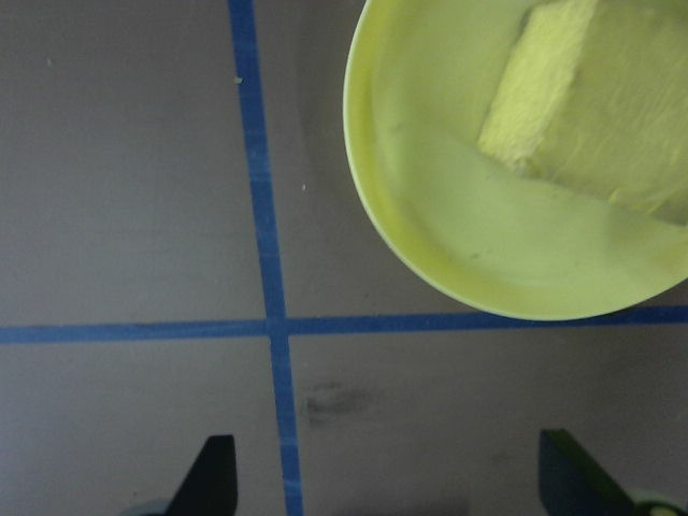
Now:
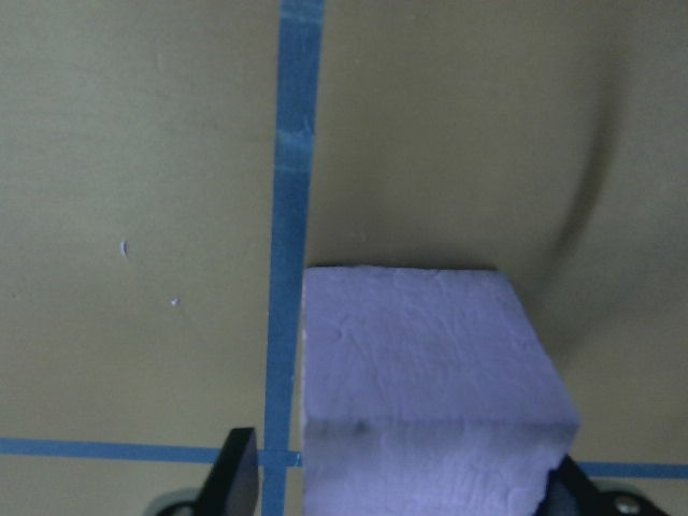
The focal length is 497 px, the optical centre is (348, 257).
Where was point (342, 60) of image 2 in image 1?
[307, 454]
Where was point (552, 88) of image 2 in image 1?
[404, 453]
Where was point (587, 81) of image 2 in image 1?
[419, 449]
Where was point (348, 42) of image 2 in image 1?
[309, 448]
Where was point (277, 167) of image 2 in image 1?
[285, 495]
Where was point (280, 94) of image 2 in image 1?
[282, 468]
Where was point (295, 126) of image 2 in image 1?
[290, 479]
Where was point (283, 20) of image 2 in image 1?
[280, 444]
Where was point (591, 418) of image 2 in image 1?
out of view
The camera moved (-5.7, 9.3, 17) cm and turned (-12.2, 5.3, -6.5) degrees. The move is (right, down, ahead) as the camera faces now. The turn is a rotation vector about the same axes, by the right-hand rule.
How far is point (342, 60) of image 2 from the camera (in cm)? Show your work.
In image 1: (307, 454)
Lens distortion: small
Without the rotation = (307, 454) rotated by (12.2, -5.3, 6.5) degrees = (248, 333)
Shift in y = 333 - 60 = 273 px
Pixels from centre = 333 - 257 = 76 px
Depth = (focal length * move down - pixels from centre * move ahead) / shift = (497 * 9.3 - 76 * 17) / 273 = (4622.1 - 1292) / 273 = 3330.1 / 273 = 12.2 cm
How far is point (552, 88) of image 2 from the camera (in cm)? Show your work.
In image 1: (404, 453)
Lens distortion: small
Without the rotation = (404, 453) rotated by (12.2, -5.3, 6.5) degrees = (340, 340)
Shift in y = 340 - 88 = 252 px
Pixels from centre = 340 - 257 = 83 px
Depth = (focal length * move down - pixels from centre * move ahead) / shift = (497 * 9.3 - 83 * 17) / 252 = (4622.1 - 1411) / 252 = 3211.1 / 252 = 12.7 cm
